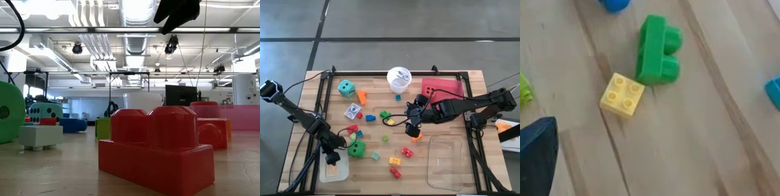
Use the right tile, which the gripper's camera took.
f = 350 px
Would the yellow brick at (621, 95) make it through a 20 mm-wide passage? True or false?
false
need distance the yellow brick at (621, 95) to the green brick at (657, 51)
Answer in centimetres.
It's about 5.3 cm.
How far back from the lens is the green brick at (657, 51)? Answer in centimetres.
Somewhere near 33.2 cm.
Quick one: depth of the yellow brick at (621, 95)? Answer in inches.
About 12.7 in.
